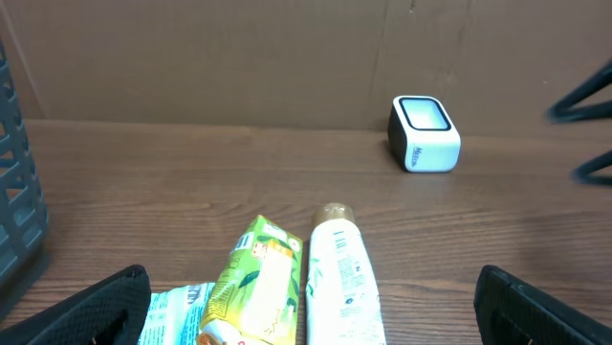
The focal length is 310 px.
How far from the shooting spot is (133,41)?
549 millimetres

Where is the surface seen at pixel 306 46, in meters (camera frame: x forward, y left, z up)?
(0.558, 0.001, 0.228)

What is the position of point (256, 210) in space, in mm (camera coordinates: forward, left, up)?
(392, 63, -47)

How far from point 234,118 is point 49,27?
1.135 feet

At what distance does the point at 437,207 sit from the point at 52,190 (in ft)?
1.677

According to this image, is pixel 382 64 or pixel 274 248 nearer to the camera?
pixel 274 248

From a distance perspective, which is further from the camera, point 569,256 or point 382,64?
point 382,64

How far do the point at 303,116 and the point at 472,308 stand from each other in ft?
1.833

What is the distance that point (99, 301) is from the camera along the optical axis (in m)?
0.074

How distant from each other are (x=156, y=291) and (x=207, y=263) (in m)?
0.052

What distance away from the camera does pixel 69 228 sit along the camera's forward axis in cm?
34.3

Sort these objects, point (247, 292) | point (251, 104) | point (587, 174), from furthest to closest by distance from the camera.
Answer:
point (251, 104), point (587, 174), point (247, 292)

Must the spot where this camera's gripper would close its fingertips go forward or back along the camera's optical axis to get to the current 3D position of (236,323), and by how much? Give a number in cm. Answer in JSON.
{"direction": "forward", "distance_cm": 11.9}

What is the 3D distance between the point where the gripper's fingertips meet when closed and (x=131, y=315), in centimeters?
5.0

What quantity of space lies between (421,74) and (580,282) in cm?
40.7

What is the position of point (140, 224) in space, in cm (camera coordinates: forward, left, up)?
(35.6, 19.3, -5.9)

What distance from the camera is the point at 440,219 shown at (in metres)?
0.397

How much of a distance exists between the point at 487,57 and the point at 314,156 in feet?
1.239

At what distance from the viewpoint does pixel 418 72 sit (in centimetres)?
58.4

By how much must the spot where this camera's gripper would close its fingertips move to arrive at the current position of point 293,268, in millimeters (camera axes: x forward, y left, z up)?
(173, 11, -49)

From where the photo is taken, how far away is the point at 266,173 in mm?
469

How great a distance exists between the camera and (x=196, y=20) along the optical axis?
0.534 m

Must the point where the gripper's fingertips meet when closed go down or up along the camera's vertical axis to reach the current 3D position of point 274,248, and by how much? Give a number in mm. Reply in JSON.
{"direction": "down", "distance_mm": 32}

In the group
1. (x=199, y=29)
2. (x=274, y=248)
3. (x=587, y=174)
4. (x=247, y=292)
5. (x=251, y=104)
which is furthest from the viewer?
(x=251, y=104)

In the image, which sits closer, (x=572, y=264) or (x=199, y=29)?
(x=572, y=264)

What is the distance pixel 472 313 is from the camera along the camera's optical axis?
0.286 ft

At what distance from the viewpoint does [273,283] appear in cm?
24.6
